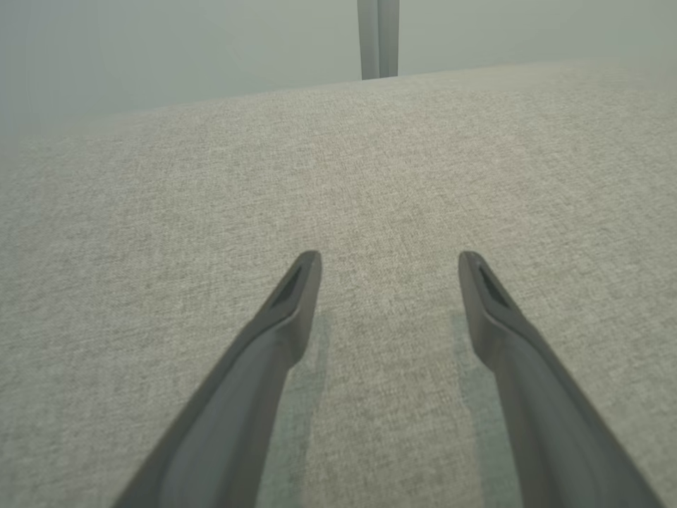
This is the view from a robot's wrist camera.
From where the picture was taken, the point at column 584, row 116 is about 204 mm away.
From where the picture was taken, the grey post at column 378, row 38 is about 559 mm away.
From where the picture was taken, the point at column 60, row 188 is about 196 mm away.
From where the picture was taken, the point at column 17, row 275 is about 152 mm away.
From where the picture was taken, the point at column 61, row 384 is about 116 mm away.
